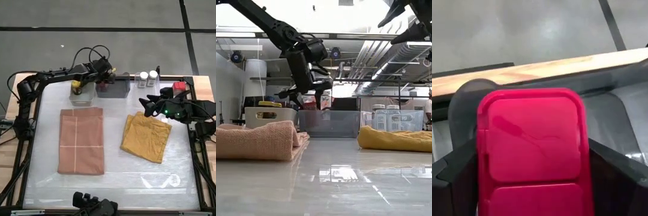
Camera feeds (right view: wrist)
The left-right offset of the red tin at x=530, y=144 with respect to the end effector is 3 mm left.
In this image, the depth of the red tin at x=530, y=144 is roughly 79 mm.
